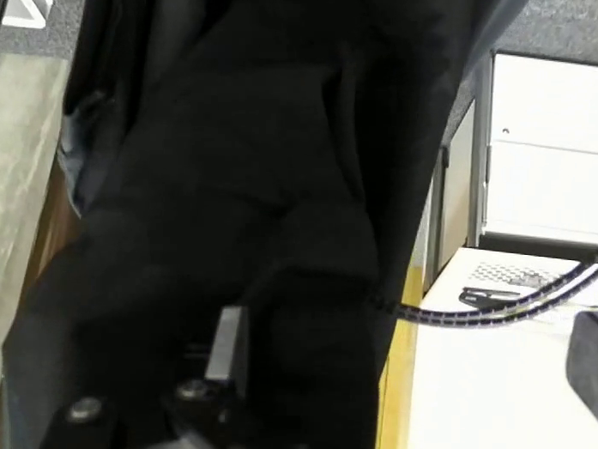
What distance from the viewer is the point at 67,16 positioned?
2076 millimetres

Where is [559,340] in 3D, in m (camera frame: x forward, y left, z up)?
(2.285, -1.018, -0.454)

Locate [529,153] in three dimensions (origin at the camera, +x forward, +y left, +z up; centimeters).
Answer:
(177.8, -68.9, 21.1)

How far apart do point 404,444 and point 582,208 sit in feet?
3.511

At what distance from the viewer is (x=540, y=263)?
63.63 inches

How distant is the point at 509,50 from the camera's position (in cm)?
191.5

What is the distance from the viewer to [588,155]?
1779 millimetres

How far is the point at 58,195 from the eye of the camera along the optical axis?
2.142 m

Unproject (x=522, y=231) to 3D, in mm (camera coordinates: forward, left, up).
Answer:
(1683, -638, -21)

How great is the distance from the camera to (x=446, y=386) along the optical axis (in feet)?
7.362

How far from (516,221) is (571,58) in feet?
2.013

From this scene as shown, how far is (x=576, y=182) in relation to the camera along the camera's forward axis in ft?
5.722

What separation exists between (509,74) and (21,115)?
1.750m

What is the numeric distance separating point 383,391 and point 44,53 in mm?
1844

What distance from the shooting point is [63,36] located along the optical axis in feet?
7.159

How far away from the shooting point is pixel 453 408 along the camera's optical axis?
2.215 metres
